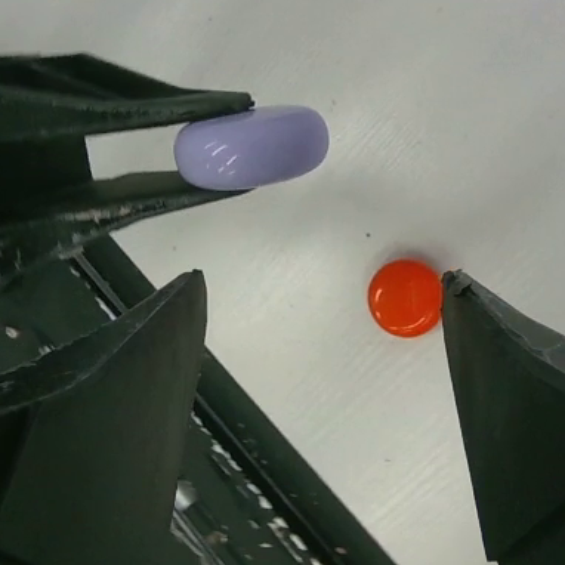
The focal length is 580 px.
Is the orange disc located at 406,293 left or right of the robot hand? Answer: right
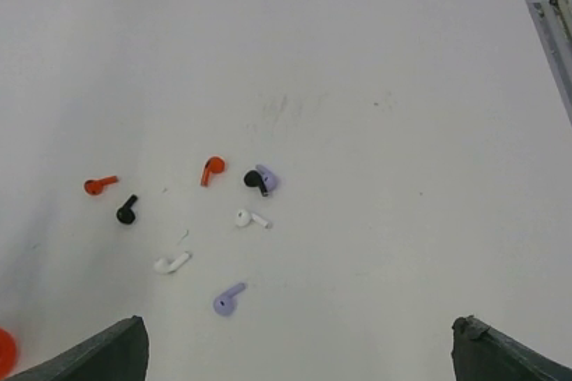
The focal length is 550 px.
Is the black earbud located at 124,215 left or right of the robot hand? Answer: left
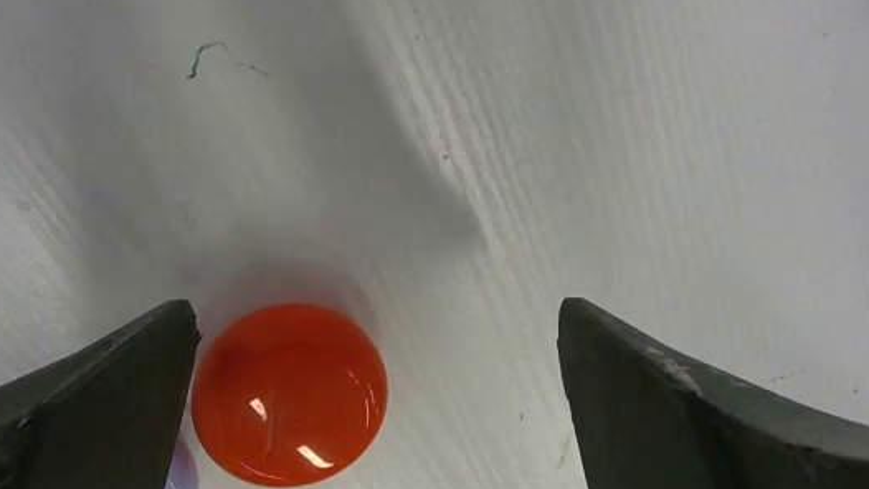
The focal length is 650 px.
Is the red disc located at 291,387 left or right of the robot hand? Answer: left
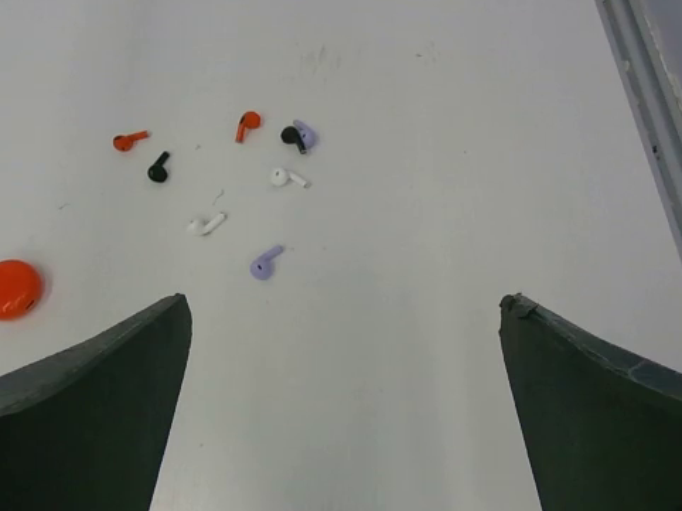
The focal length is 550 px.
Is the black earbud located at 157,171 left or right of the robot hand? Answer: left
